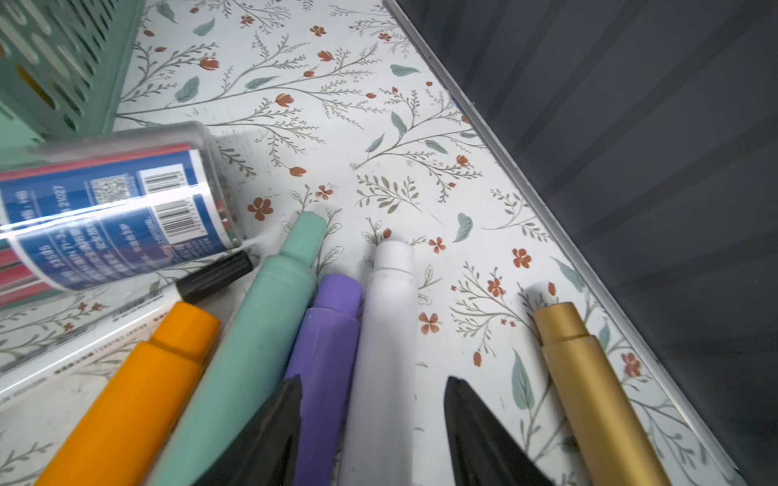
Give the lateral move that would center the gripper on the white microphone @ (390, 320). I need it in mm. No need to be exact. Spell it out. right by six millimetres
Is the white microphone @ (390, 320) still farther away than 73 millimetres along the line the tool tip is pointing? no
